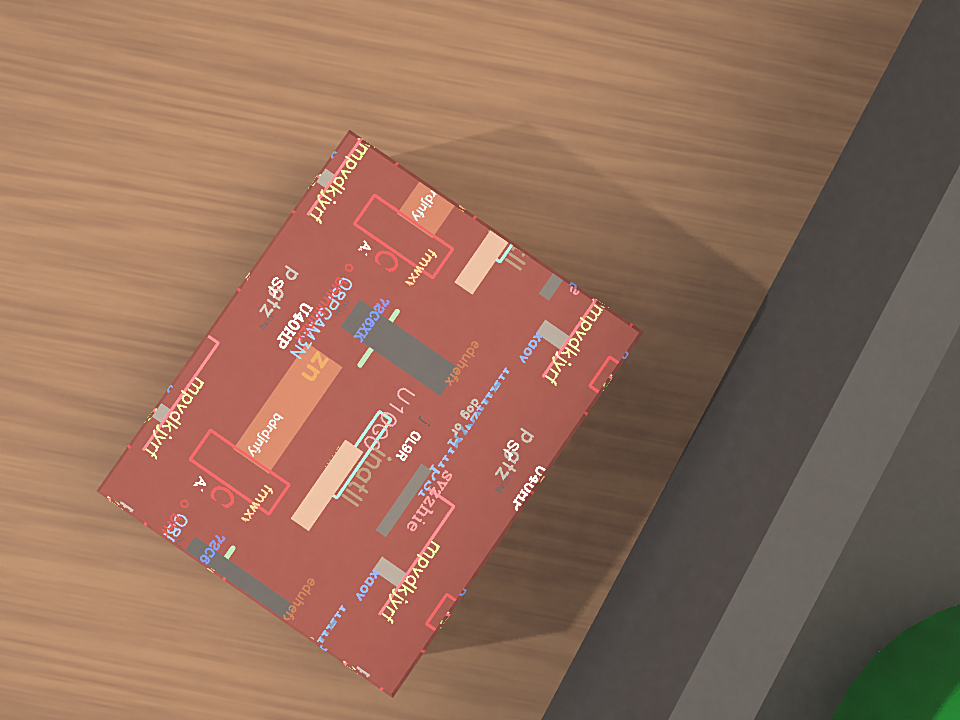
Operator: Guess how far the box at (370, 413) is from the lens.
Robot: The distance from the camera to the box at (370, 413) is 188 millimetres.
Operator: I'd like to know the distance between the spot at (541, 365) and the box at (370, 413).
Robot: Measured in 3D, the distance from the spot at (541, 365) to the box at (370, 413) is 36 millimetres.
Operator: how far away is the spot at (541, 365) from the camera in this shot
Robot: The distance between the camera and the spot at (541, 365) comes out to 189 millimetres.
